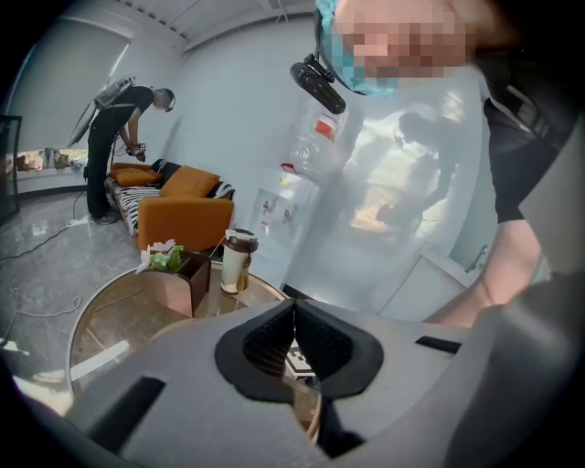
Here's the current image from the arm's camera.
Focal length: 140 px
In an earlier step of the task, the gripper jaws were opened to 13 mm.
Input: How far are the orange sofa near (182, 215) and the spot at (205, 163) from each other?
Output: I get 740 mm.
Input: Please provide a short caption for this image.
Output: Gripper above a round table near an orange sofa
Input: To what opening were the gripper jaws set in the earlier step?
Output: 13 mm
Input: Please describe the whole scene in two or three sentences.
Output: A dark two-jawed gripper is in the foreground, above a round table with a lidded cup and a box of flowers. Behind the table is an orange sofa with cushions and a black-and-white striped cover, and a person in dark clothing leans over it. Another person, wearing a light blue head covering and with the face blurred, is close to the camera on the right.
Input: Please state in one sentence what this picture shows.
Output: The picture shows a room viewed from a gripper-mounted camera, with a round table holding a lidded cup and a flower box, an orange sofa behind it, and two people.
